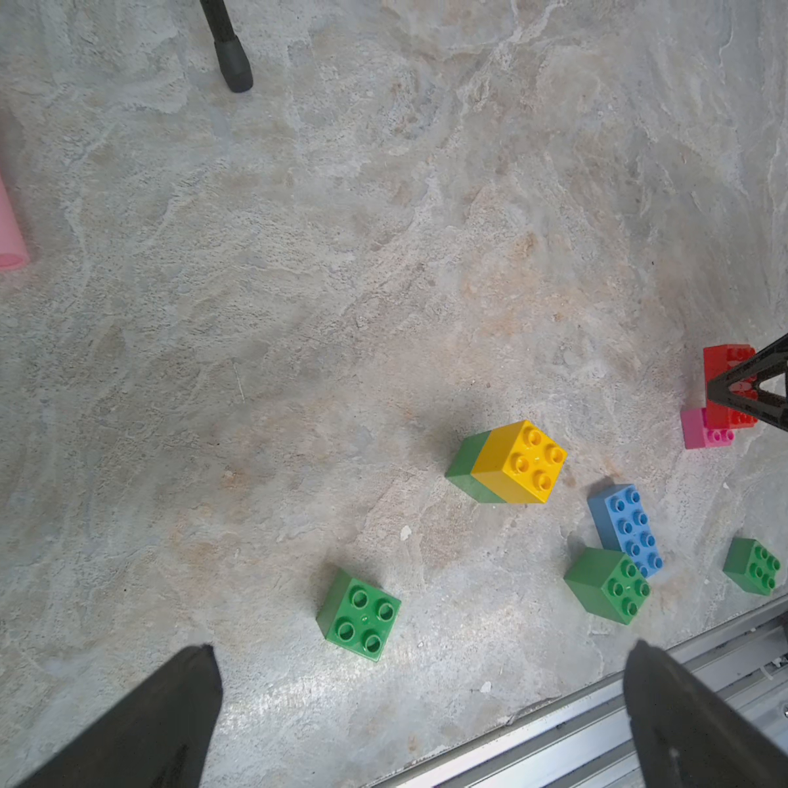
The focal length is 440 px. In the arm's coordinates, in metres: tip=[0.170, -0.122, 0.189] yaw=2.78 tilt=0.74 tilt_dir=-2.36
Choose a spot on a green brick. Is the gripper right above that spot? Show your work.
Green brick: pixel (359, 611)
Where the gripper would land: (314, 564)
Error right in the image ≈ 0.019 m
Error up in the image ≈ -0.019 m
Image right, in the arm's axes = (cos(yaw), sin(yaw)) = (cos(2.78), sin(2.78)) = (-0.935, 0.354)
Image up, in the arm's axes = (-sin(yaw), cos(yaw)) = (-0.354, -0.935)
Move = error right · image right + error up · image up = 0.019 · (-0.935, 0.354) + (-0.019) · (-0.354, -0.935) = (-0.011, 0.024) m
New position = tip + move = (0.170, -0.122) + (-0.011, 0.024) = (0.159, -0.098) m
Distance to move = √((-0.011)² + 0.024²) = 0.026 m
Lined up (within 0.02 m)? 0.026 ≥ 0.02, so no
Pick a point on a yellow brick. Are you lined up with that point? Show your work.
Yellow brick: pixel (521, 458)
Where the gripper would land: (314, 564)
Error right in the image ≈ 0.094 m
Error up in the image ≈ 0.054 m
Image right, in the arm's axes = (cos(yaw), sin(yaw)) = (cos(2.78), sin(2.78)) = (-0.935, 0.354)
Image up, in the arm's axes = (-sin(yaw), cos(yaw)) = (-0.354, -0.935)
Move = error right · image right + error up · image up = 0.094 · (-0.935, 0.354) + 0.054 · (-0.354, -0.935) = (-0.107, -0.017) m
New position = tip + move = (0.170, -0.122) + (-0.107, -0.017) = (0.063, -0.139) m
Distance to move = √((-0.107)² + (-0.017)²) = 0.108 m
Lined up (within 0.02 m)? 0.108 ≥ 0.02, so no
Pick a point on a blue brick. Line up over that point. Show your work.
Blue brick: pixel (622, 521)
Where the gripper would land: (314, 564)
Error right in the image ≈ 0.213 m
Error up in the image ≈ 0.021 m
Image right, in the arm's axes = (cos(yaw), sin(yaw)) = (cos(2.78), sin(2.78)) = (-0.935, 0.354)
Image up, in the arm's axes = (-sin(yaw), cos(yaw)) = (-0.354, -0.935)
Move = error right · image right + error up · image up = 0.213 · (-0.935, 0.354) + 0.021 · (-0.354, -0.935) = (-0.207, 0.056) m
New position = tip + move = (0.170, -0.122) + (-0.207, 0.056) = (-0.037, -0.066) m
Distance to move = √((-0.207)² + 0.056²) = 0.214 m
Lined up before moving (within 0.02 m)? 0.214 ≥ 0.02, so no
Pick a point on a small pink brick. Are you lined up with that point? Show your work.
Small pink brick: pixel (700, 438)
Where the gripper would land: (314, 564)
Error right in the image ≈ 0.308 m
Error up in the image ≈ 0.081 m
Image right, in the arm's axes = (cos(yaw), sin(yaw)) = (cos(2.78), sin(2.78)) = (-0.935, 0.354)
Image up, in the arm's axes = (-sin(yaw), cos(yaw)) = (-0.354, -0.935)
Move = error right · image right + error up · image up = 0.308 · (-0.935, 0.354) + 0.081 · (-0.354, -0.935) = (-0.317, 0.033) m
New position = tip + move = (0.170, -0.122) + (-0.317, 0.033) = (-0.147, -0.089) m
Distance to move = √((-0.317)² + 0.033²) = 0.319 m
Lined up (within 0.02 m)? 0.319 ≥ 0.02, so no
